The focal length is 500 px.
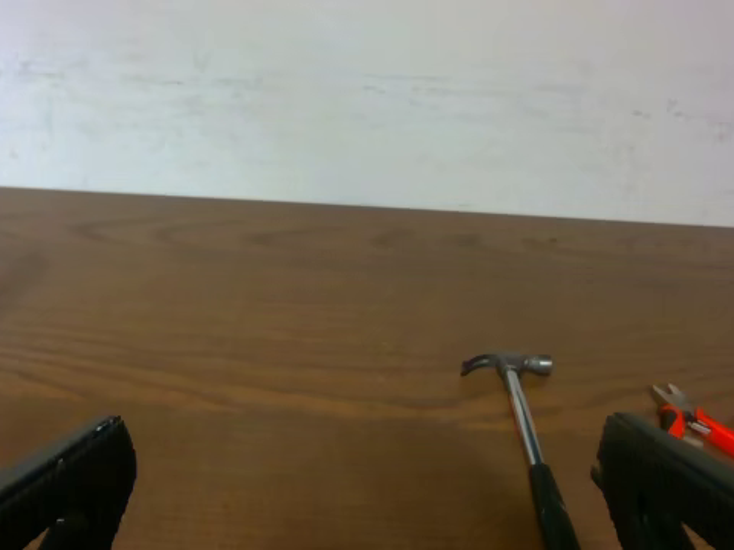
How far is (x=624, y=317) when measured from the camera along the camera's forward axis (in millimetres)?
433

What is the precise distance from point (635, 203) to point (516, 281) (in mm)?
232

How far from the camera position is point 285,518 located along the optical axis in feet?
0.849

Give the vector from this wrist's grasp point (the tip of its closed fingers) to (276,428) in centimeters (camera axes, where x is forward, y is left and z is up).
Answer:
(21.6, 5.5, -6.2)

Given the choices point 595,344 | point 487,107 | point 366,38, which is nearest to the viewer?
point 595,344

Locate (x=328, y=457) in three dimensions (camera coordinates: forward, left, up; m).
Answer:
(0.294, 0.023, -0.108)

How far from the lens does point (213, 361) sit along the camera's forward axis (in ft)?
1.185

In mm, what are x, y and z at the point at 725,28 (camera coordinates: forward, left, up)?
(496, -356, 246)

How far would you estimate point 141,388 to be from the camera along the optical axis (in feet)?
1.095

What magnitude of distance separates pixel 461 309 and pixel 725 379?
0.200 metres

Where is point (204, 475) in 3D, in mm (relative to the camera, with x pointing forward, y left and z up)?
(279, 93, -114)

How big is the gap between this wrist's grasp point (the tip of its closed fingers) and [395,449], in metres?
0.220

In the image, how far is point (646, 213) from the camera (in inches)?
23.66

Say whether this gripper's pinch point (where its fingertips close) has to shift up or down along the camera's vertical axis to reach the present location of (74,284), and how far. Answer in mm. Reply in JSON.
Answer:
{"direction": "up", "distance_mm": 25}

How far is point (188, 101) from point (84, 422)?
37.1 cm

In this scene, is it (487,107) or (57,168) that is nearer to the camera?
(487,107)

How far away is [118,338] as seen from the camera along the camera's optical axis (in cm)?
37.7

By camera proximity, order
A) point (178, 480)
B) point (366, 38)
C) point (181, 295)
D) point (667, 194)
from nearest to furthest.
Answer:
point (178, 480), point (181, 295), point (366, 38), point (667, 194)

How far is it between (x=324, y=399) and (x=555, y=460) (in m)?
0.148

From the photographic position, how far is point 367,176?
582 mm

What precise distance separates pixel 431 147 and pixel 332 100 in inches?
4.83

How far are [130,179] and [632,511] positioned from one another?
627mm

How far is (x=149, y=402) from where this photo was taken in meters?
0.323

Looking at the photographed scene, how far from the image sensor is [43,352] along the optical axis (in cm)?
35.9

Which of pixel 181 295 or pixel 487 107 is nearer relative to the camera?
pixel 181 295

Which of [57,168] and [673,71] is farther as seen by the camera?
[57,168]

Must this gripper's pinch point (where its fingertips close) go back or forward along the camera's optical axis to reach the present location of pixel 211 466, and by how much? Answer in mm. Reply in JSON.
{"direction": "forward", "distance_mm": 189}
